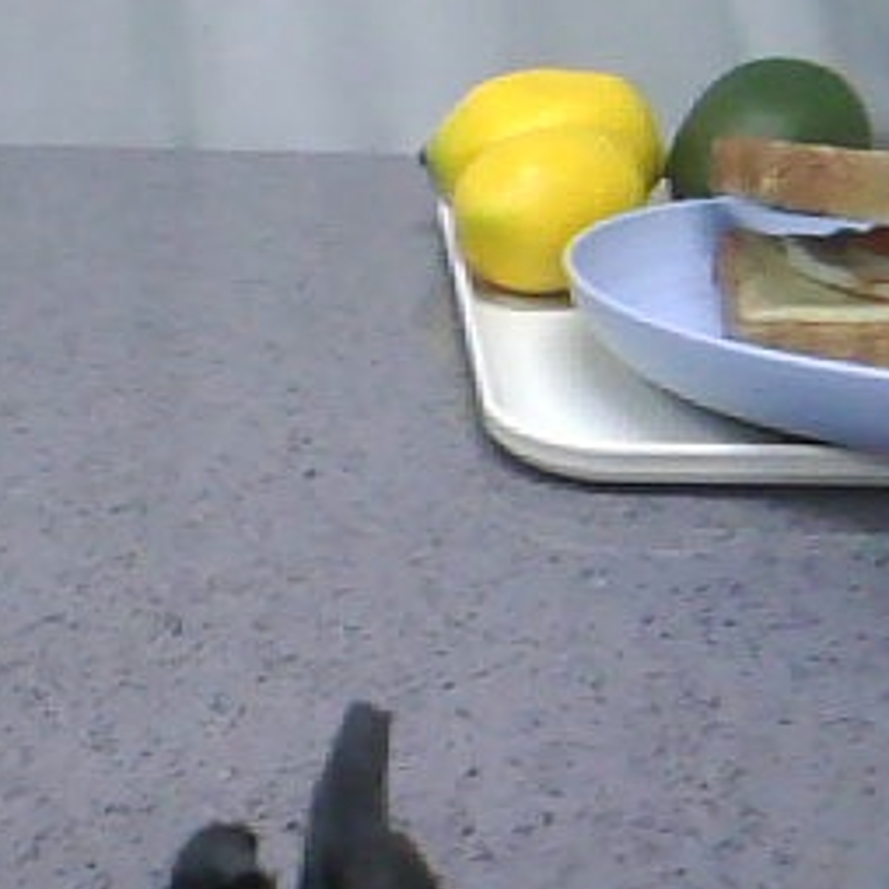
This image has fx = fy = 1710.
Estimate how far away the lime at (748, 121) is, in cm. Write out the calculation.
Actual span ≈ 7.0 cm
Edges: (672, 144), (856, 90)
Span in the image = √((856 − 672)² + (144 − 90)²) = 192 px
Distance from the camera = focal length × actual span / span in the image = 1710 × 7.0 / 192 = 62.3 cm
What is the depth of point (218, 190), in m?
0.71
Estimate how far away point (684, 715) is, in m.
0.38
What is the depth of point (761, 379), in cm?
44.2
